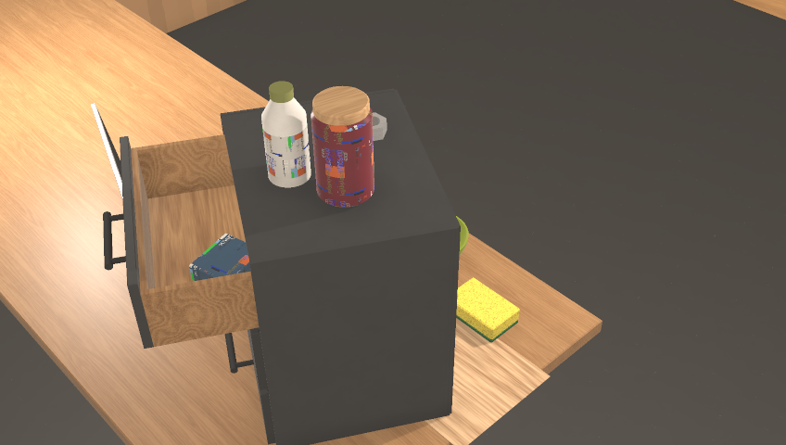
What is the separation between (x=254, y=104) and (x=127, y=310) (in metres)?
0.636

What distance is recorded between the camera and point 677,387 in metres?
2.533

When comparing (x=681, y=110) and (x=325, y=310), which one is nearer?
(x=325, y=310)

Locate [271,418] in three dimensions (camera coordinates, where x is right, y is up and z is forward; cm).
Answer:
(-17.1, -27.5, 133.3)

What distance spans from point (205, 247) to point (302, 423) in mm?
283

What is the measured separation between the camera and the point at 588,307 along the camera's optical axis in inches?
108.70

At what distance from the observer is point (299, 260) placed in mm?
1145

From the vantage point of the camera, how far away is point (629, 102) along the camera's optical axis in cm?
357.6

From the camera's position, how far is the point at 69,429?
2.446m

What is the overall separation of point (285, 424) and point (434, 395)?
21.8cm

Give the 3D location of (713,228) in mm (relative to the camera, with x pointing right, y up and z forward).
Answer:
(1019, -19, 3021)

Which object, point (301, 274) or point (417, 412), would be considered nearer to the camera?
point (301, 274)

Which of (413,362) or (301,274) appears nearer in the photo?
(301,274)

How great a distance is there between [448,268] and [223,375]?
0.461 metres

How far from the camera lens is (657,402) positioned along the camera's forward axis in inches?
98.16

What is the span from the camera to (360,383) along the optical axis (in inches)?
51.87

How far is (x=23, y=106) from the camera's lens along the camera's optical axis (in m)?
2.063

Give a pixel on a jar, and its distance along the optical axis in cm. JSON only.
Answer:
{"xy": [343, 146], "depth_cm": 113.9}
